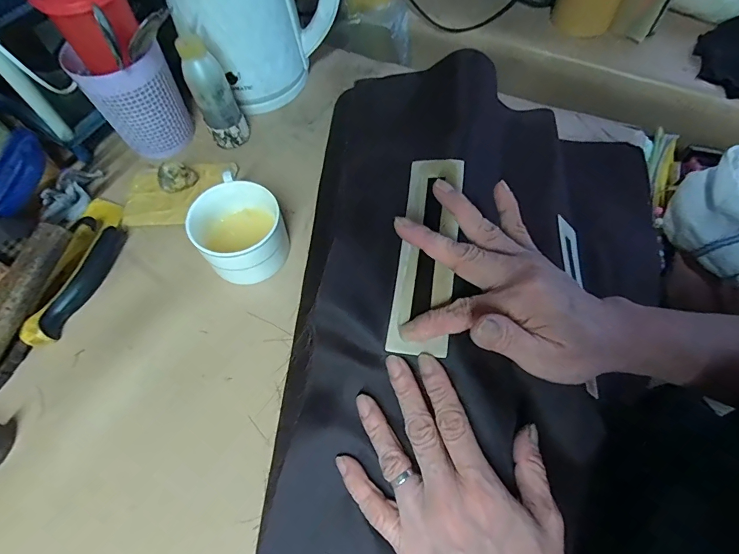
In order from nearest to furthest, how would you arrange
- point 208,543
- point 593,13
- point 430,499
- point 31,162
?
point 430,499 → point 208,543 → point 31,162 → point 593,13

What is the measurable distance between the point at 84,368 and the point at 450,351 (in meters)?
0.336

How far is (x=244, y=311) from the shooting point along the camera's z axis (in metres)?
0.399

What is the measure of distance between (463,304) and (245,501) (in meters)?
0.235

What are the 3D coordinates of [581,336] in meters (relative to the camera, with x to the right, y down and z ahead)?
(0.126, 0.035, 0.238)

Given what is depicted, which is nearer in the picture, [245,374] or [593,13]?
[245,374]

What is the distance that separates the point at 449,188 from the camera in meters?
0.275

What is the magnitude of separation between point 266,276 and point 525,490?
11.32 inches

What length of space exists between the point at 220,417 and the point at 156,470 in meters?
0.062

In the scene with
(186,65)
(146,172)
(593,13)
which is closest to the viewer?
(186,65)

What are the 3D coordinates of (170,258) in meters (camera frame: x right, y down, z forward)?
(-0.213, -0.020, 0.429)

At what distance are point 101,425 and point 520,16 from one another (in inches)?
31.46

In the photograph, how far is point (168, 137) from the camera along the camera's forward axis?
0.485 m

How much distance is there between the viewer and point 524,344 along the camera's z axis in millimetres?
233

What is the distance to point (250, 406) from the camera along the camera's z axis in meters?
0.357

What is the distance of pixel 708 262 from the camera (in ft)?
1.498

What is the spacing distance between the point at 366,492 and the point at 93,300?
1.082 feet

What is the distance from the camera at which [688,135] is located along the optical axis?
63.0cm

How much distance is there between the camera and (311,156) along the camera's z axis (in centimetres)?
48.1

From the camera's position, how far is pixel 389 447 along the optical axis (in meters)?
0.257

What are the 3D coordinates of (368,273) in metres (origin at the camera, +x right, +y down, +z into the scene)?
(-0.001, -0.003, 0.302)

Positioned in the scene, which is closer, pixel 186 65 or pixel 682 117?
pixel 186 65

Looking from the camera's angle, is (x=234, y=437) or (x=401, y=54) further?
(x=401, y=54)
